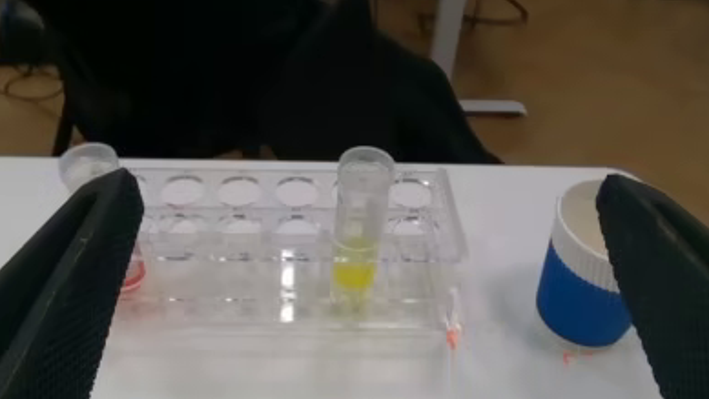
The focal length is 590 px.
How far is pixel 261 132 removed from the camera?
3.245 feet

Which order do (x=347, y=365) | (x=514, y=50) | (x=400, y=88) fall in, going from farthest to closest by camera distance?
(x=514, y=50) → (x=400, y=88) → (x=347, y=365)

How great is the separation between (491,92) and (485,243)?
5.351 feet

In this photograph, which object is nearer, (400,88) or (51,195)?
(51,195)

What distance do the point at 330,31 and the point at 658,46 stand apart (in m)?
1.844

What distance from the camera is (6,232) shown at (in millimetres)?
427

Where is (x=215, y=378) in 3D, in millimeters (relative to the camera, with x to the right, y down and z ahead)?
(-84, 108, 350)

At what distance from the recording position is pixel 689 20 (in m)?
2.478

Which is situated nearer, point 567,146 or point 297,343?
point 297,343

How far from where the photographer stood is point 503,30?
2345 mm

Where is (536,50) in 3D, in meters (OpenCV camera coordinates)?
(0.669, -0.549, 2.229)

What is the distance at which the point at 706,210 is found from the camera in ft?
5.271

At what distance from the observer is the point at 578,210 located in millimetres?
347

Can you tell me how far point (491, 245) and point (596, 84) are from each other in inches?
71.83

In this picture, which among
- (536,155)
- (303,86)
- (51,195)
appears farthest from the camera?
(536,155)

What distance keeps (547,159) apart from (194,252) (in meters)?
1.529

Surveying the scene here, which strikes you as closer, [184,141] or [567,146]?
[184,141]

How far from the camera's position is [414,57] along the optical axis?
1.109 metres

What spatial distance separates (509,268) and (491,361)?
8.2cm

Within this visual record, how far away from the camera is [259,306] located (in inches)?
14.96

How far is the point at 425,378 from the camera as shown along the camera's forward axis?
14.17 inches

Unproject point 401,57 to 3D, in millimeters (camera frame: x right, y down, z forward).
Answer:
(84, -255, 1077)

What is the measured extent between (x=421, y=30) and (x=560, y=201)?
2.080 m
